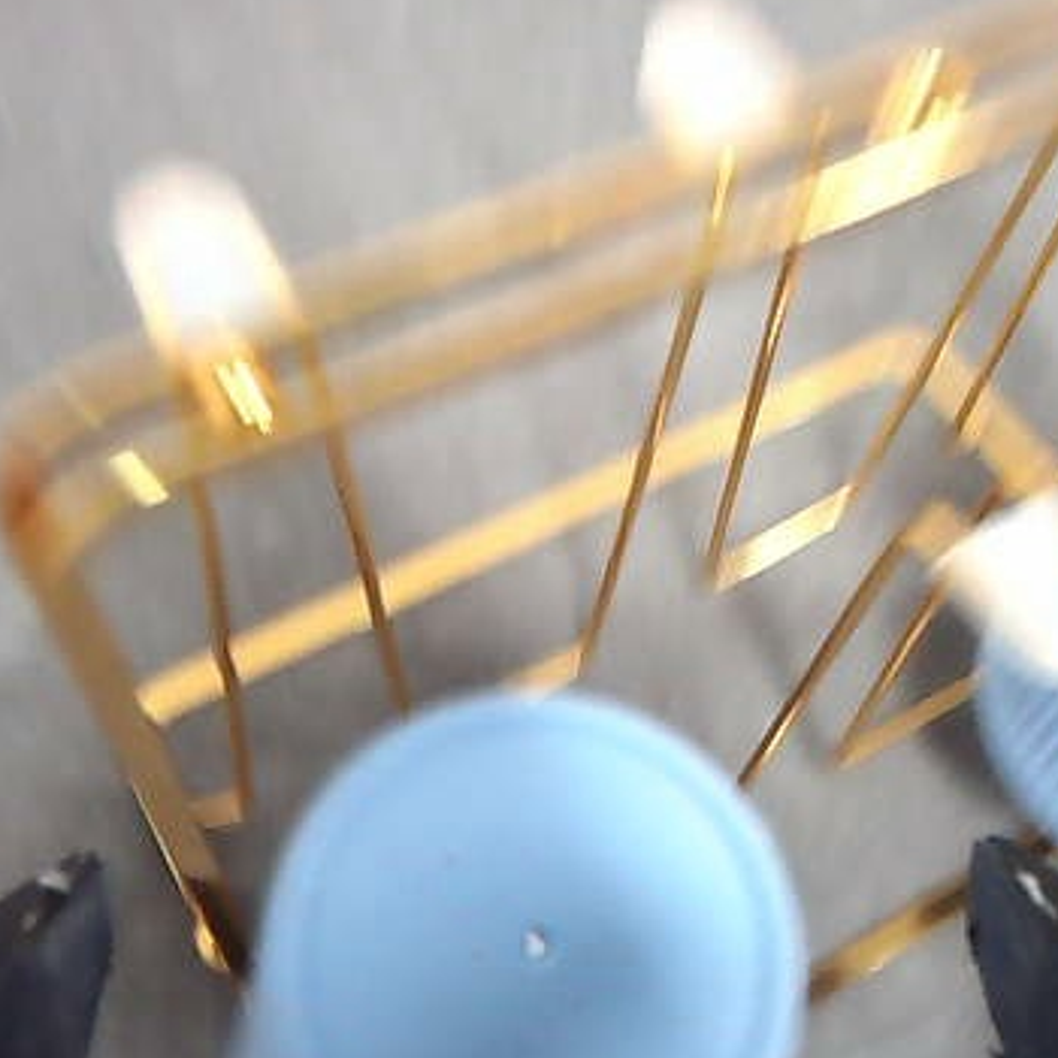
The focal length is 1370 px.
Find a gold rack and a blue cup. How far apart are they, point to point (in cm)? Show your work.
Gold rack: pixel (999, 80), depth ≈ 43.9 cm
Blue cup: pixel (515, 1041), depth ≈ 14.0 cm
Gap across the image ≈ 25.0 cm
Depth gap = 43.9 − 14.0 = 29.9 cm
Straight-line distance = √(gap across the image² + depth gap²) = √(25.0² + 29.9²) = 39.0 cm
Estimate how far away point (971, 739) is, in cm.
32.5
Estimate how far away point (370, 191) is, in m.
0.398
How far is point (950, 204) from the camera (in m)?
0.409
